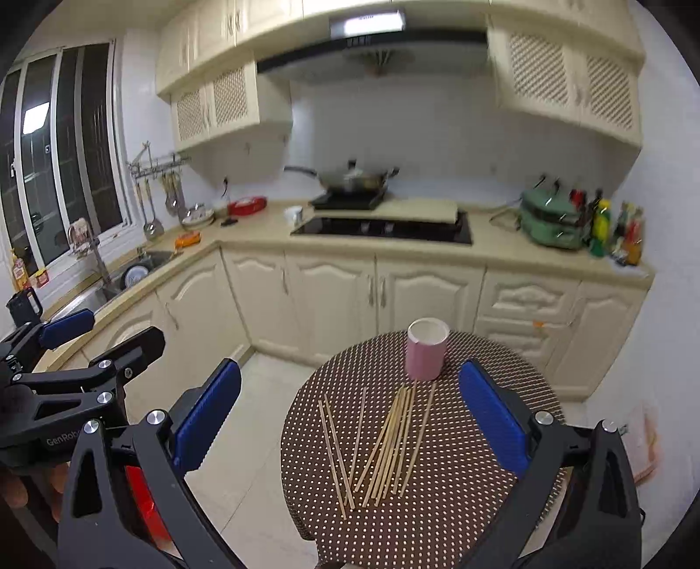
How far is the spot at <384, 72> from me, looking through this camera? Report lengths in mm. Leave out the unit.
921
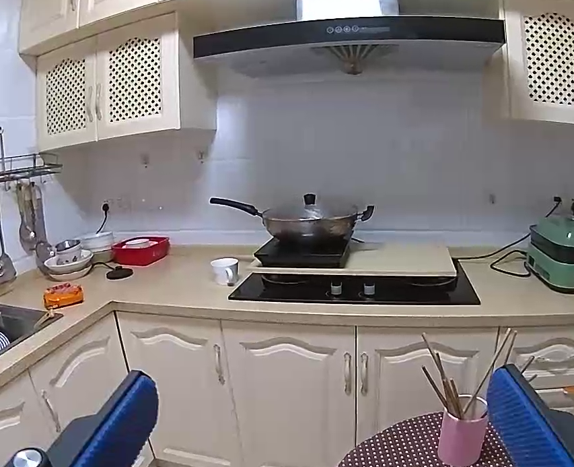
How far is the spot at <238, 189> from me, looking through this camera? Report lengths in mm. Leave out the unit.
1713
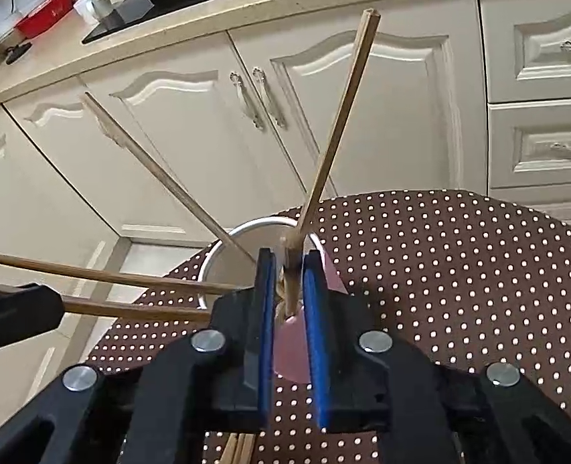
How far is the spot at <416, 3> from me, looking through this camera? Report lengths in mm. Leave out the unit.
491
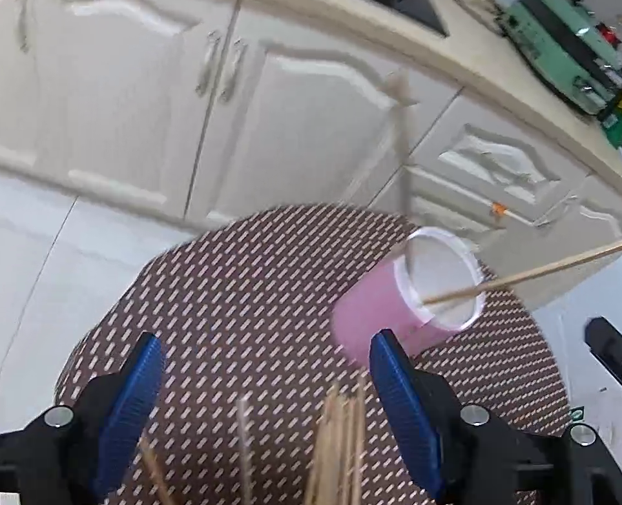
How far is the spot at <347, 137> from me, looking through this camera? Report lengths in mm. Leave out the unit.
751
